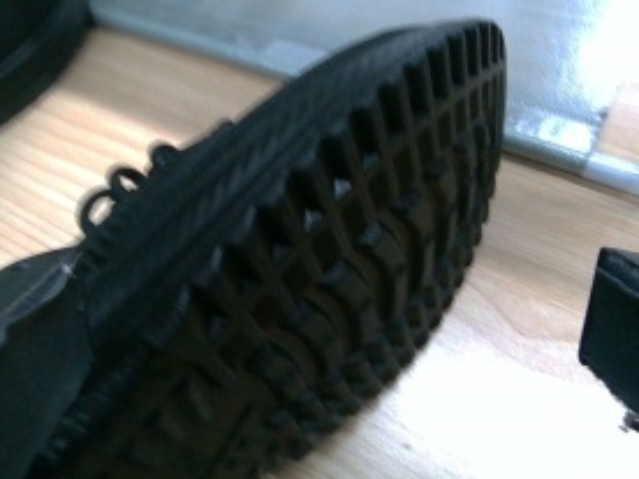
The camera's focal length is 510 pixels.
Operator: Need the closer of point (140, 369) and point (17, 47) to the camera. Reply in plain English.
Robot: Point (140, 369) is closer.
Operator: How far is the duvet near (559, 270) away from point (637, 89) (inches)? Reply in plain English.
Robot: This photo doesn't show any duvet.
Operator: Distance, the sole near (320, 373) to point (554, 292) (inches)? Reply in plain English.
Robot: approx 4.0 inches
